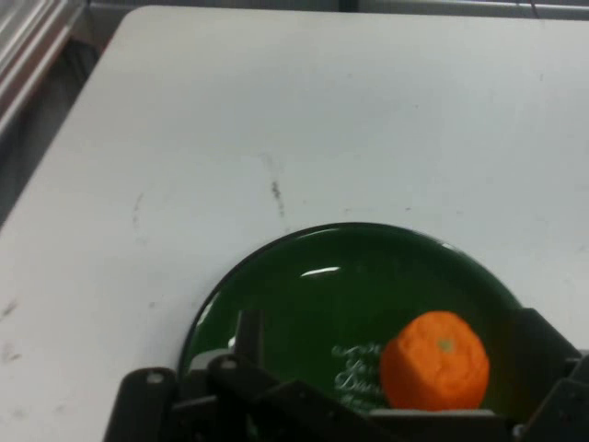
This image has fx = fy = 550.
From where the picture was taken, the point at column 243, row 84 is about 54.0 centimetres away.
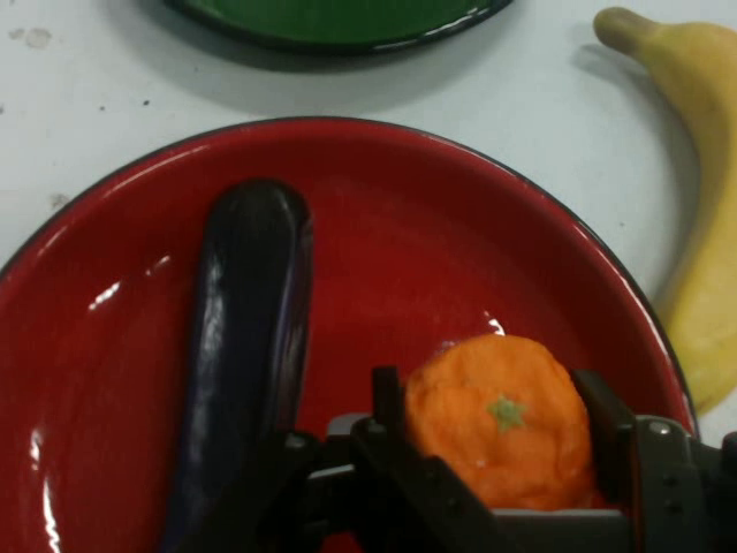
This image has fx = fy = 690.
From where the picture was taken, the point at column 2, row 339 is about 23.9 centimetres away.
